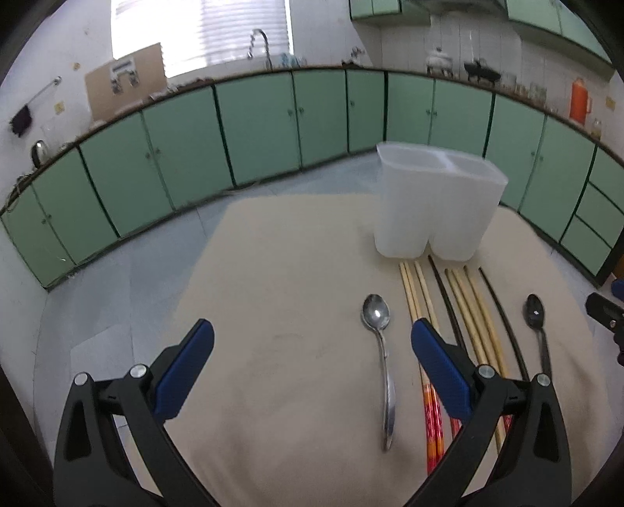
- Give the depth of point (x=398, y=303) relative to the camera.
1. 4.3 in 2. 20.2 in 3. 9.3 in
- 3. 9.3 in
- Quick one: depth of point (x=417, y=168)?
1. 29.2 in 2. 15.0 in 3. 7.7 in 4. 3.9 in
- 3. 7.7 in
- So how far away from us is point (x=408, y=231) in this picture?
1. 5.8 in 2. 9.9 in 3. 2.0 in 4. 3.4 in
- 2. 9.9 in
- For my depth test, please say which of point (x=294, y=204) and point (x=317, y=450) is the farther object.
1. point (x=294, y=204) 2. point (x=317, y=450)
- 1. point (x=294, y=204)
- what depth is point (x=438, y=421) at
1. 5.5 in 2. 9.9 in 3. 3.1 in
- 1. 5.5 in
- Using depth, how far is point (x=185, y=78) from point (x=294, y=204)?
1. 70.1 in 2. 114.9 in 3. 42.8 in 4. 26.1 in
- 1. 70.1 in
- What's the camera depth reading for point (x=185, y=78)?
1. 48.8 in 2. 21.8 in 3. 32.7 in
- 1. 48.8 in
